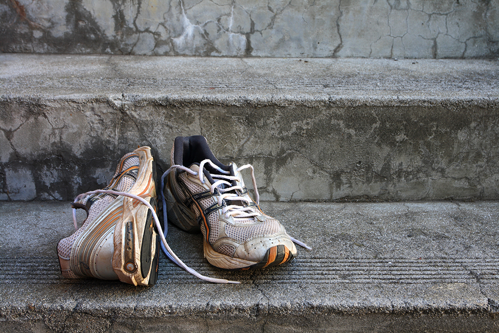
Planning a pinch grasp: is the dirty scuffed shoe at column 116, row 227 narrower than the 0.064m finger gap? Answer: No
